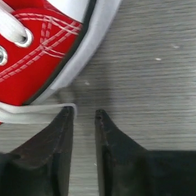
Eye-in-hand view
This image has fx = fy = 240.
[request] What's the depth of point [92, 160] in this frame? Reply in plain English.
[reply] I'd estimate 16.2 cm.
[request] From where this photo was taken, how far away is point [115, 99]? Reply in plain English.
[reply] Maybe 14.9 cm.
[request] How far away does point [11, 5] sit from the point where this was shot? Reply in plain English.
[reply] Roughly 10.7 cm.
